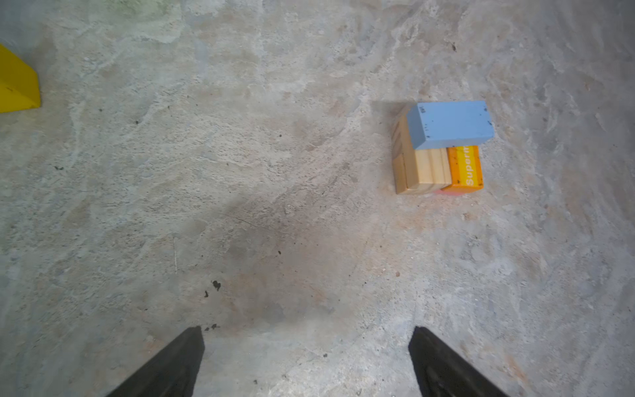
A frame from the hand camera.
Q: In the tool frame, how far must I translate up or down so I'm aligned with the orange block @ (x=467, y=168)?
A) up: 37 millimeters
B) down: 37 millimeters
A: A)
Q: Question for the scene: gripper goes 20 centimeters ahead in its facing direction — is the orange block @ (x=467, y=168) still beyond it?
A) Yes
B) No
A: B)
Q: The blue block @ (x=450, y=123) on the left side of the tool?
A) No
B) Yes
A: A)
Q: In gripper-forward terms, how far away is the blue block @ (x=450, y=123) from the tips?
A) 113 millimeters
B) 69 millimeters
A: A)
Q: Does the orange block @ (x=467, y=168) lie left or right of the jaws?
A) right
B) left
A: A)
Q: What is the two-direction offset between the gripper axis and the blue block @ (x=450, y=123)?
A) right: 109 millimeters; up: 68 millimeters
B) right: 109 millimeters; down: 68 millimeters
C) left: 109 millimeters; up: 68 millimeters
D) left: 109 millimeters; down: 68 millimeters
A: A)
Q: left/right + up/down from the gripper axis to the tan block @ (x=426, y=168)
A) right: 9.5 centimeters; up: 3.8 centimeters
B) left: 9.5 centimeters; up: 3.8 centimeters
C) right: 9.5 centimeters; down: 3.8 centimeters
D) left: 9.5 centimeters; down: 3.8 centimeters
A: A)
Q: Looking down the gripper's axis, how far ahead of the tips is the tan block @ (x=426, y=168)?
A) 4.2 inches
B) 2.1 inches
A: A)
